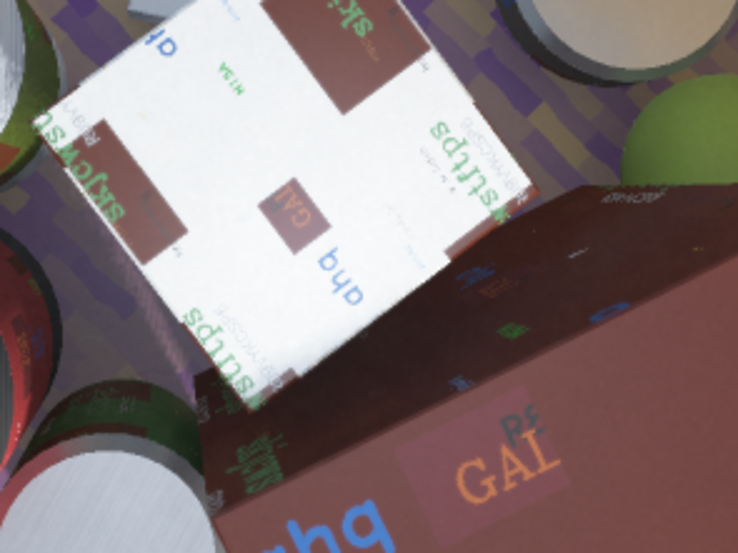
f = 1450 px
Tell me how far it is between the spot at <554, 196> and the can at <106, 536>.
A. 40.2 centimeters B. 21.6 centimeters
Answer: B.
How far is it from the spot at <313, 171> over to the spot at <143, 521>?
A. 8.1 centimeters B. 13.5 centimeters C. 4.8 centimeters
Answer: B.
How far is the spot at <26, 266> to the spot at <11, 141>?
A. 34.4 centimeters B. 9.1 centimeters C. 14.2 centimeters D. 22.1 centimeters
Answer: B.
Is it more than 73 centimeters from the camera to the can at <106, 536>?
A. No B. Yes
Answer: A.
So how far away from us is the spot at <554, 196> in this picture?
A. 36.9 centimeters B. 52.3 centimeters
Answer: B.
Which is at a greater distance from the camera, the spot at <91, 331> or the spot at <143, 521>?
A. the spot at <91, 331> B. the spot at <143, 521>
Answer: A.
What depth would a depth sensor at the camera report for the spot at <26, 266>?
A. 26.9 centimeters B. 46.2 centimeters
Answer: B.
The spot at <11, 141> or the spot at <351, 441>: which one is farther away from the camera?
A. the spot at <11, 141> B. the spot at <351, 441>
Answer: A.
